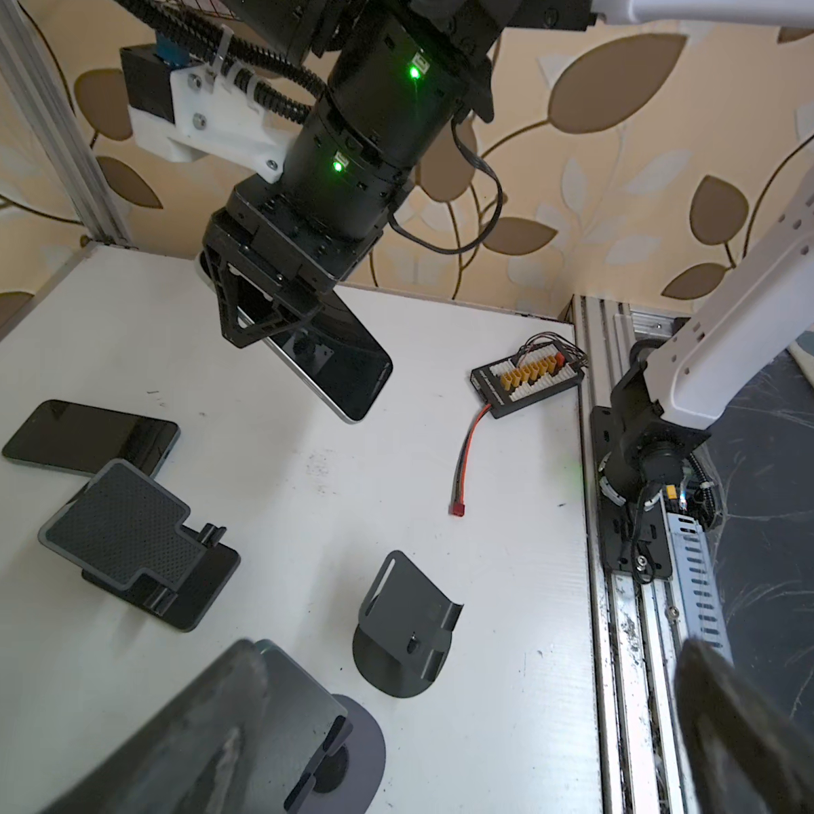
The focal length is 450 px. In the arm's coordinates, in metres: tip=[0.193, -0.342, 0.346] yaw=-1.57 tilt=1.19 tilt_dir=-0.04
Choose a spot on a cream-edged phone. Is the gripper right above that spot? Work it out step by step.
Cream-edged phone: at (337, 358)
Going straight down, the gripper lands at: (428, 782)
Gap right in the picture ≈ -0.085 m
Gap up in the picture ≈ 0.212 m
Picture right, in the arm's axes = (cos(yaw), sin(yaw)) = (cos(-1.57), sin(-1.57)) = (0.001, -1.000)
Picture up, in the arm's axes = (-sin(yaw), cos(yaw)) = (1.000, 0.001)
Move = gap right × picture right + gap up × picture up = -0.085 × (0.001, -1.000) + 0.212 × (1.000, 0.001) = (0.212, 0.085) m
New position = tip + move = (0.193, -0.342) + (0.212, 0.085) = (0.405, -0.257) m
Length of the move = √(0.212² + 0.085²) = 0.228 m
Lined up (within 0.02 m)? 0.228 ≥ 0.02, so no
